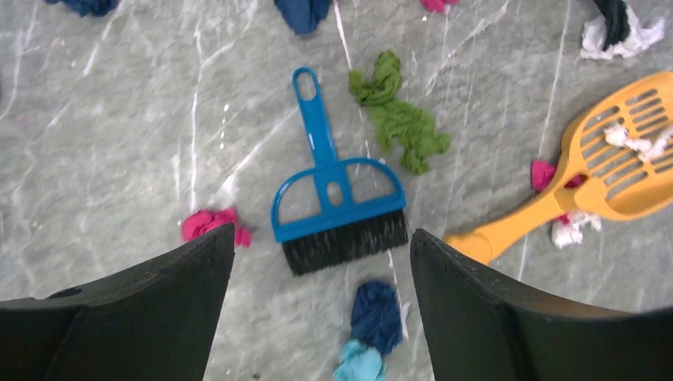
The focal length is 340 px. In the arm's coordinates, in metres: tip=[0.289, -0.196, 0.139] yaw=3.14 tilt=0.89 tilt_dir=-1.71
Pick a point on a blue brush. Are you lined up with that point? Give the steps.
Blue brush: at (356, 229)
Where the gripper would land, going straight down: (303, 212)
Error right in the image ~ 0.042 m
Error up in the image ~ -0.014 m
Image right, in the arm's axes = (cos(yaw), sin(yaw)) = (cos(3.14), sin(3.14)) = (-1.000, 0.002)
Image up, in the arm's axes = (-sin(yaw), cos(yaw)) = (-0.002, -1.000)
Move = error right * image right + error up * image up = 0.042 * (-1.000, 0.002) + (-0.014) * (-0.002, -1.000) = (-0.042, 0.014) m
Target = tip + move = (0.289, -0.196) + (-0.042, 0.014) = (0.247, -0.182) m
Length of the move = sqrt((-0.042)**2 + 0.014**2) = 0.044 m
Lined up (within 0.02 m)? 0.044 >= 0.02, so no
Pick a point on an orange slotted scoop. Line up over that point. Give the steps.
Orange slotted scoop: at (624, 190)
Where the gripper would land, going straight down: (303, 212)
Error right in the image ~ 0.288 m
Error up in the image ~ 0.018 m
Image right, in the arm's axes = (cos(yaw), sin(yaw)) = (cos(3.14), sin(3.14)) = (-1.000, 0.002)
Image up, in the arm's axes = (-sin(yaw), cos(yaw)) = (-0.002, -1.000)
Move = error right * image right + error up * image up = 0.288 * (-1.000, 0.002) + 0.018 * (-0.002, -1.000) = (-0.288, -0.017) m
Target = tip + move = (0.289, -0.196) + (-0.288, -0.017) = (0.001, -0.213) m
Length of the move = sqrt((-0.288)**2 + (-0.017)**2) = 0.289 m
Lined up before moving (within 0.02 m)? 0.289 >= 0.02, so no
